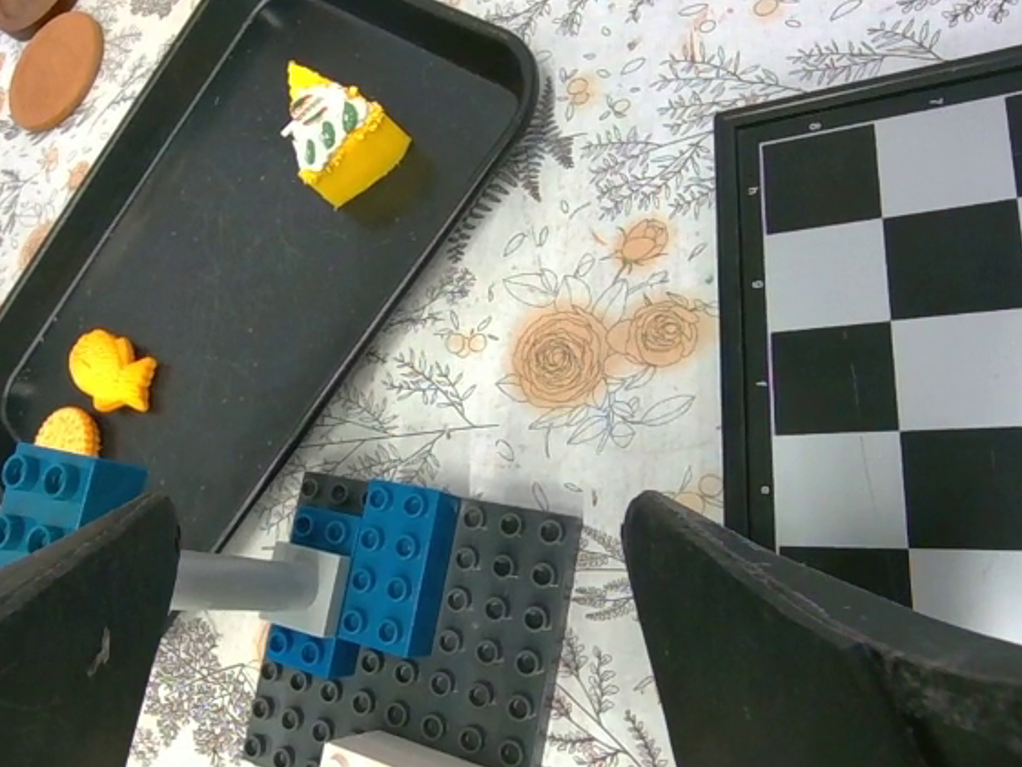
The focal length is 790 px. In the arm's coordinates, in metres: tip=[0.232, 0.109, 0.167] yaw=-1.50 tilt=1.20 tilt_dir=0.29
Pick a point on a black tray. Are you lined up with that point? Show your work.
Black tray: at (201, 259)
Where the gripper would land if lowered vertically: (625, 568)
Error right in the picture ≈ -0.219 m
Error up in the picture ≈ 0.175 m
Picture right, in the arm's axes = (cos(yaw), sin(yaw)) = (cos(-1.50), sin(-1.50)) = (0.071, -0.997)
Picture up, in the arm's axes = (-sin(yaw), cos(yaw)) = (0.997, 0.071)
Move = error right * picture right + error up * picture up = -0.219 * (0.071, -0.997) + 0.175 * (0.997, 0.071) = (0.159, 0.231) m
Target = tip + move = (0.232, 0.109) + (0.159, 0.231) = (0.391, 0.340) m
Length of the move = sqrt(0.159^2 + 0.231^2) = 0.280 m
Lined up (within 0.02 m)? 0.280 >= 0.02, so no
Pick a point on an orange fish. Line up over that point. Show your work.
Orange fish: at (110, 376)
Where the gripper would land if lowered vertically: (625, 568)
Error right in the picture ≈ -0.264 m
Error up in the picture ≈ 0.110 m
Picture right, in the arm's axes = (cos(yaw), sin(yaw)) = (cos(-1.50), sin(-1.50)) = (0.071, -0.997)
Picture up, in the arm's axes = (-sin(yaw), cos(yaw)) = (0.997, 0.071)
Move = error right * picture right + error up * picture up = -0.264 * (0.071, -0.997) + 0.110 * (0.997, 0.071) = (0.091, 0.271) m
Target = tip + move = (0.232, 0.109) + (0.091, 0.271) = (0.323, 0.380) m
Length of the move = sqrt(0.091^2 + 0.271^2) = 0.286 m
Lined up before moving (within 0.02 m)? 0.286 >= 0.02, so no
